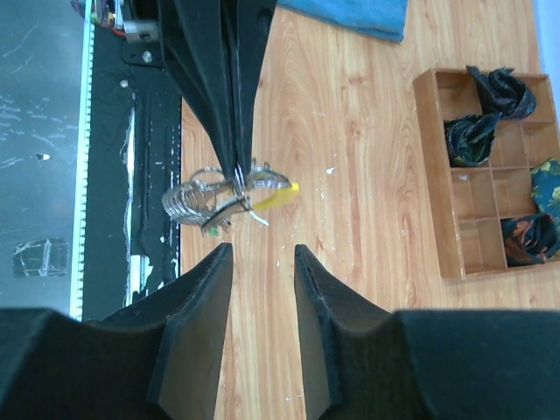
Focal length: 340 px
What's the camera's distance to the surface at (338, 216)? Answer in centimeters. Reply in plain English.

Approximately 53.1 cm.

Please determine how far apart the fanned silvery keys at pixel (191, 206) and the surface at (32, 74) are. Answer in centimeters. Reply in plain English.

That's roughly 38.5 cm.

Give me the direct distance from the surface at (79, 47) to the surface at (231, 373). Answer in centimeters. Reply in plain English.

Roughly 48.9 cm in a straight line.

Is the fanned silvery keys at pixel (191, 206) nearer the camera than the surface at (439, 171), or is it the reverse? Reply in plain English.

Closer: the fanned silvery keys at pixel (191, 206)

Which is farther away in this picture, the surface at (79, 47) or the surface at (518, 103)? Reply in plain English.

the surface at (518, 103)

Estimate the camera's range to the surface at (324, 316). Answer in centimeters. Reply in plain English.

Maybe 7.3 cm.

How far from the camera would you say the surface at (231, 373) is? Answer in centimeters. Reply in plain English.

Approximately 46.1 cm.

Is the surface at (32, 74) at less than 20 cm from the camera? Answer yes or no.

No.

